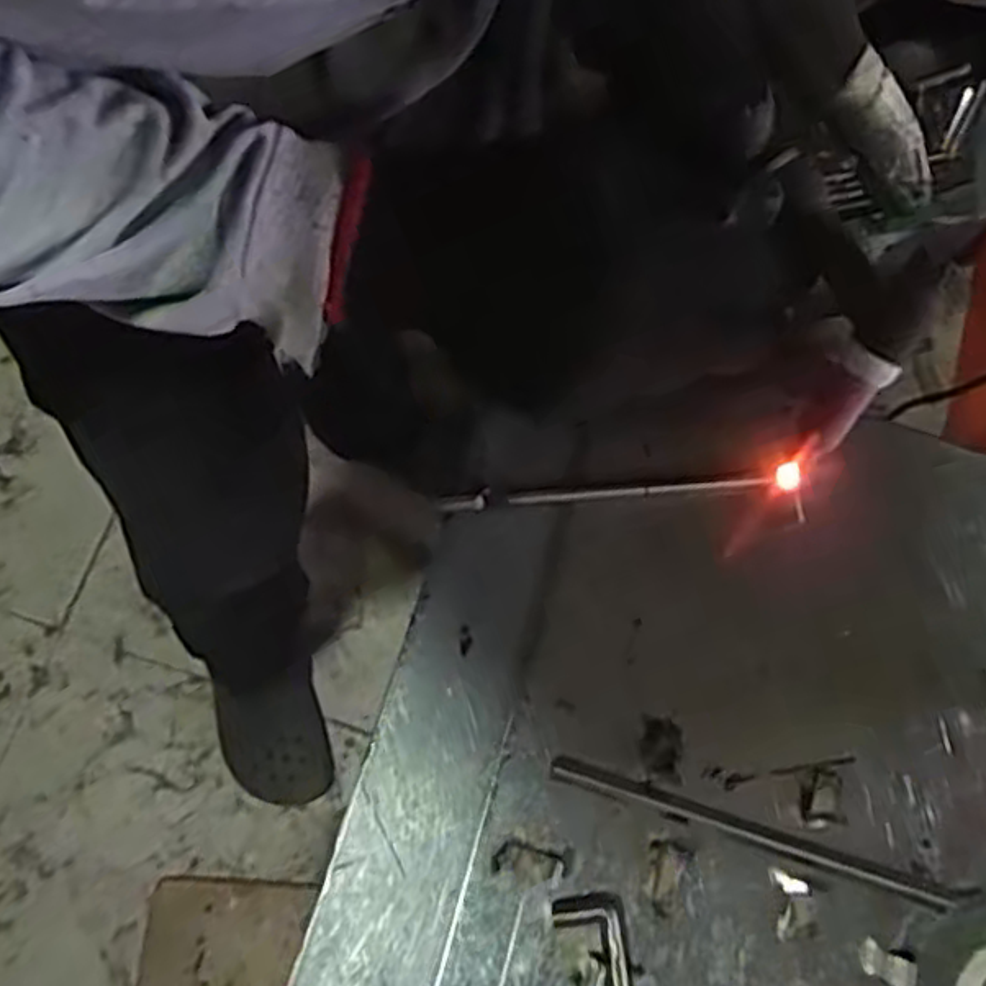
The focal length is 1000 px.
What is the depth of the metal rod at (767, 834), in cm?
35.2
